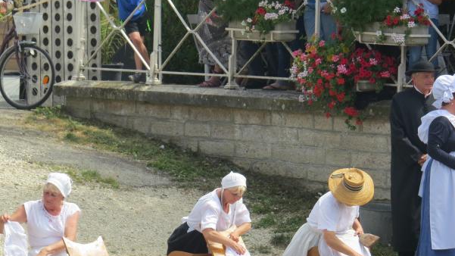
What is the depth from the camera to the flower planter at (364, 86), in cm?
2120.1
